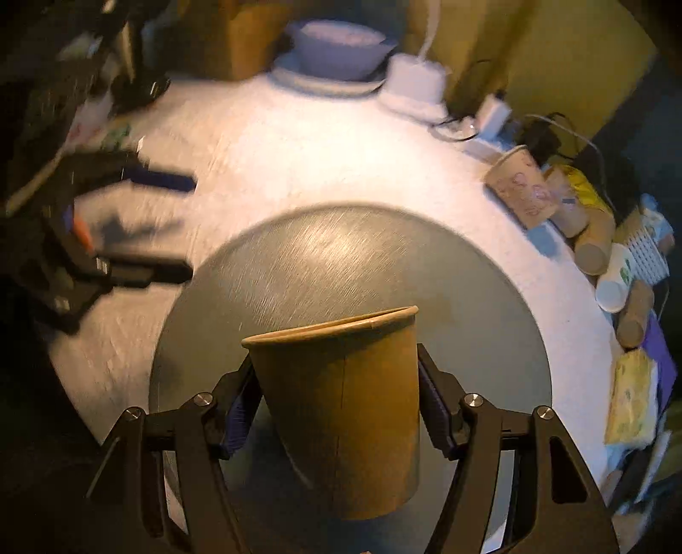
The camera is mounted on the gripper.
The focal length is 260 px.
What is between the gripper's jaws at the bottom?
It is a brown paper cup.

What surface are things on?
A pale tabletop with a round grey mat

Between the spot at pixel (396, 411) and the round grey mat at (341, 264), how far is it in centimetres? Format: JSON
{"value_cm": 11.9}

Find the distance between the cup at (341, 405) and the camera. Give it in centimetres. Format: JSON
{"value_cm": 7.2}

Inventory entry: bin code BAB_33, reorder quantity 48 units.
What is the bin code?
The bin code is BAB_33.

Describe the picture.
A black gripper holds a brown paper cup over a round grey mat on a pale table, with another gripper at the left and more cups and clutter along the right.

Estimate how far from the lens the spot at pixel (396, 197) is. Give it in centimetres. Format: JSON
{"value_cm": 22.6}

